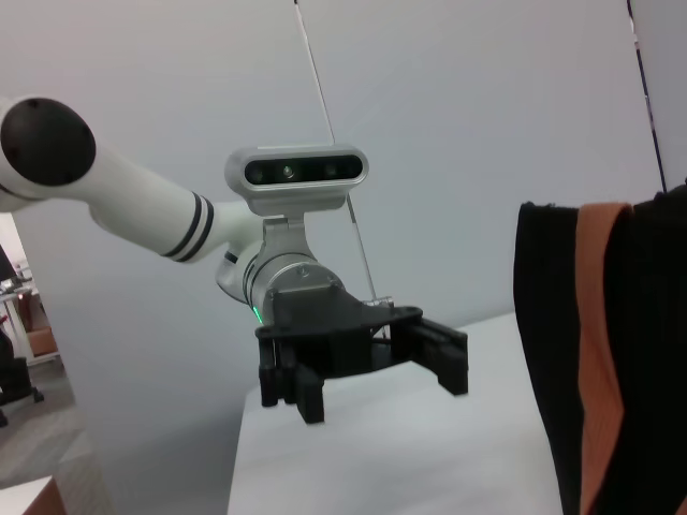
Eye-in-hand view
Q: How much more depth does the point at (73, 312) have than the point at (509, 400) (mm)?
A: 204 millimetres
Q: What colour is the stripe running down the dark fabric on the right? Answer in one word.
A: Orange
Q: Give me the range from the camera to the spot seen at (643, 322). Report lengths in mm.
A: 235 millimetres
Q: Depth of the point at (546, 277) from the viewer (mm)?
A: 265 millimetres
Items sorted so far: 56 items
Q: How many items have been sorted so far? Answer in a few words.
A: 56 items
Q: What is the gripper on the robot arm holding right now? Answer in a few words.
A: Nothing, it's empty
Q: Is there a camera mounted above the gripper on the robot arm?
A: Yes, a camera is mounted above the gripper.
